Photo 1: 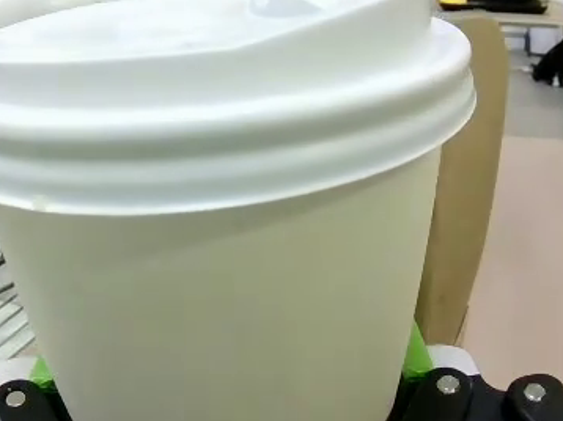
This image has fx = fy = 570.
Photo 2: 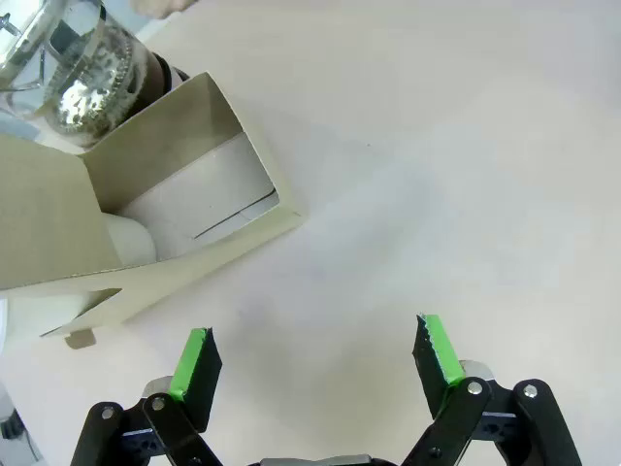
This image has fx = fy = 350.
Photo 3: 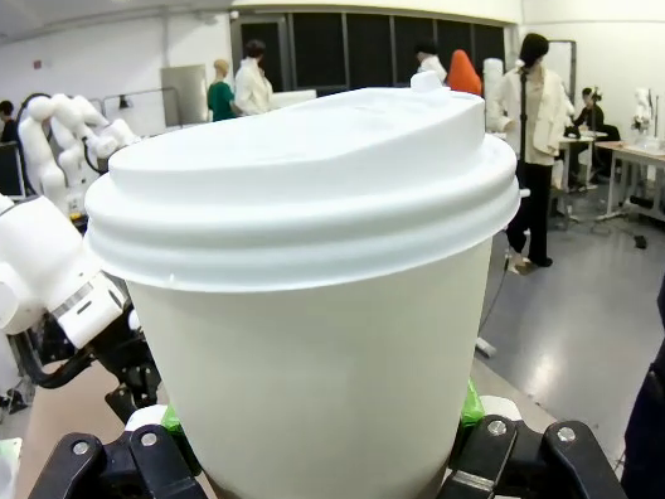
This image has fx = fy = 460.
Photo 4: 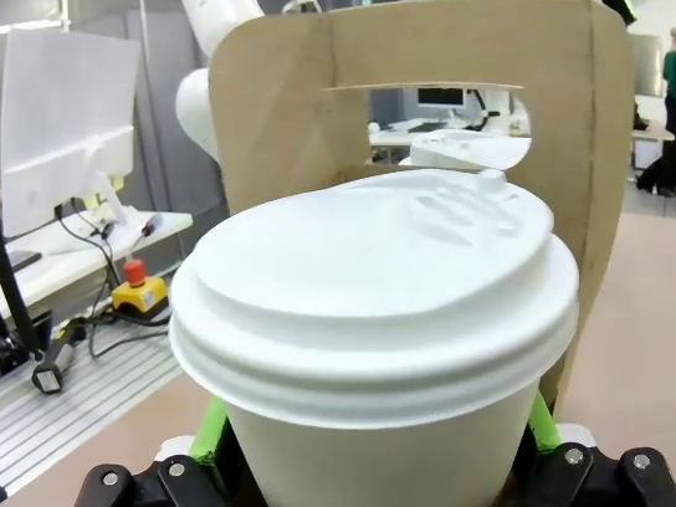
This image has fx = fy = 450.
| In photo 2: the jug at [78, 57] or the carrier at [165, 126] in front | The jug. |
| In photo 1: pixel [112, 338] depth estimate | 7.3 cm. |
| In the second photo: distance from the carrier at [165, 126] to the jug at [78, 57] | 7.1 cm. |
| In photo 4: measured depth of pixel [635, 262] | 44.7 cm. |
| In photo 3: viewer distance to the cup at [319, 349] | 6.7 cm. |
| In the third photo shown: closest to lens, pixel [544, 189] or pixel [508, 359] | Pixel [508, 359]. |
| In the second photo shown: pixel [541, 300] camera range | 21.6 cm. |
